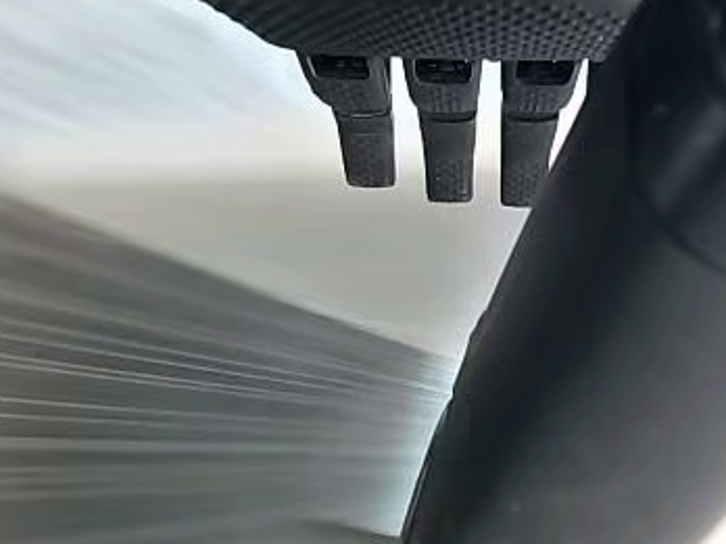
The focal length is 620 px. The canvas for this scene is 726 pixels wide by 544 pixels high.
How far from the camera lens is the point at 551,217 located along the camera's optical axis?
0.06m

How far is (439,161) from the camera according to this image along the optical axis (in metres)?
0.15

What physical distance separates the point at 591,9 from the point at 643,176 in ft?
0.06

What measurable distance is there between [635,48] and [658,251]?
0.02m

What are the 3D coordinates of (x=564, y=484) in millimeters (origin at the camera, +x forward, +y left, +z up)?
(66, -22, -23)

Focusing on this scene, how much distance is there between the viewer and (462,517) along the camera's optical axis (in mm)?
77

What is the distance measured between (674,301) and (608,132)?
16 mm

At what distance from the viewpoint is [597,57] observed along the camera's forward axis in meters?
0.07

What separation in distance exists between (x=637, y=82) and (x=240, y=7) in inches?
1.84

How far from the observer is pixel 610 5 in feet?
0.17

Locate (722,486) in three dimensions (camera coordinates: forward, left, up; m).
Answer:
(0.060, -0.038, -0.023)

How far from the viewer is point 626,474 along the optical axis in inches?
2.47

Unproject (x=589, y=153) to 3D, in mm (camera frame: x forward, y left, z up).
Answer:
(54, -21, 11)

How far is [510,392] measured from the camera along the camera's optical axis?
0.218 feet

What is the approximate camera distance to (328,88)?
12.1cm

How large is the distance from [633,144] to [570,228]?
0.01 meters

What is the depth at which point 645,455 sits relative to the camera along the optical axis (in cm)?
6.1
